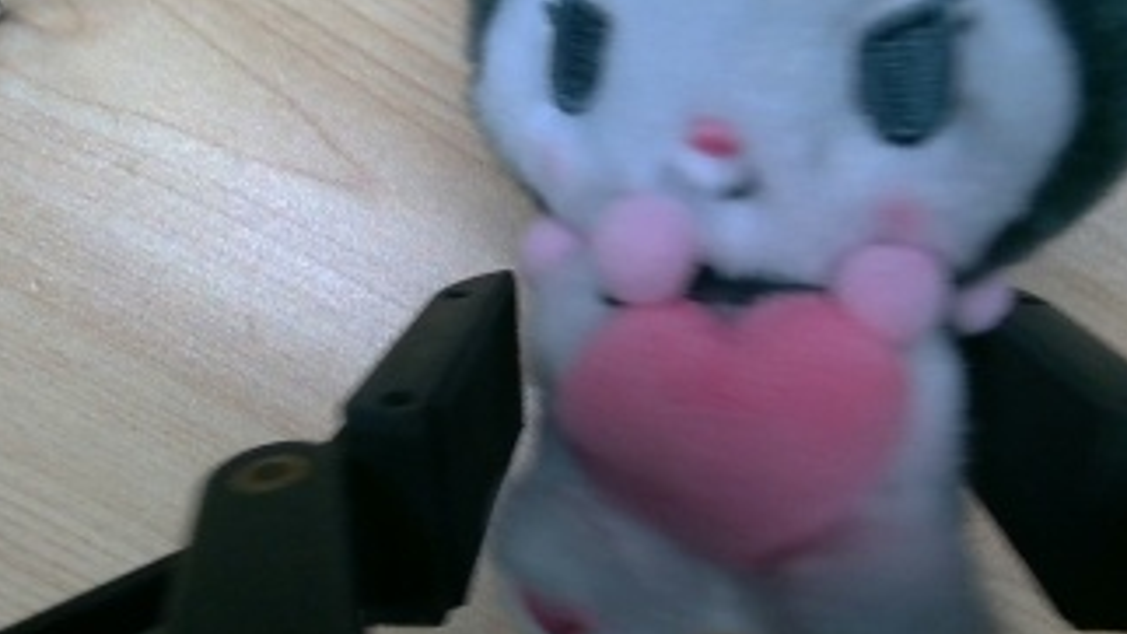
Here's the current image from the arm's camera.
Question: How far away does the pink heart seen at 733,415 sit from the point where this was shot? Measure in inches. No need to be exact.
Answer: 3 inches

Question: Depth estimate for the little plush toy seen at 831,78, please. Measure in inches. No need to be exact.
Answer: 3 inches

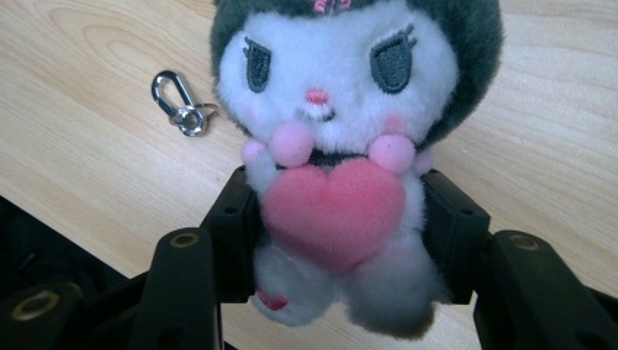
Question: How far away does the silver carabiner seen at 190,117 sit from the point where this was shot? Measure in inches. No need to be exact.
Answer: 8 inches

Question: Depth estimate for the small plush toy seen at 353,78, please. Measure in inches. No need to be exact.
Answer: 3 inches

